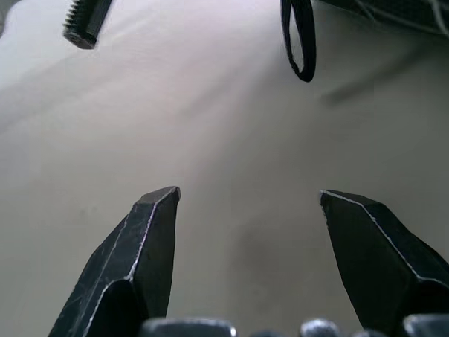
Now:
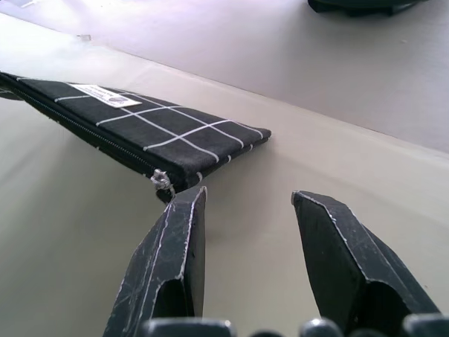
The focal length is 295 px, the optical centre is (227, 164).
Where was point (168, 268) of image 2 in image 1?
on the gripper
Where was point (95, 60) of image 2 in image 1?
out of view
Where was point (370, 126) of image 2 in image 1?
out of view
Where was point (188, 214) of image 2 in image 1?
on the gripper
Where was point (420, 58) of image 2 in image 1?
out of view
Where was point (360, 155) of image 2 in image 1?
out of view
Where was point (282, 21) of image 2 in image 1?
out of view
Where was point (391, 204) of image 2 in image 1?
out of view
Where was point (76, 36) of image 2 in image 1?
out of view
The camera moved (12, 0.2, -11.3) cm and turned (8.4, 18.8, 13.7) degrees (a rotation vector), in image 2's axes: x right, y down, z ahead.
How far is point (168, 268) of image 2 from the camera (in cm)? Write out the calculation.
In image 1: it moves with the camera, so can't triangulate
Depth ≈ 5.8 cm
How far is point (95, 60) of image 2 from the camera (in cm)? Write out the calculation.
In image 1: out of view, so can't triangulate
Depth ≈ 38.1 cm
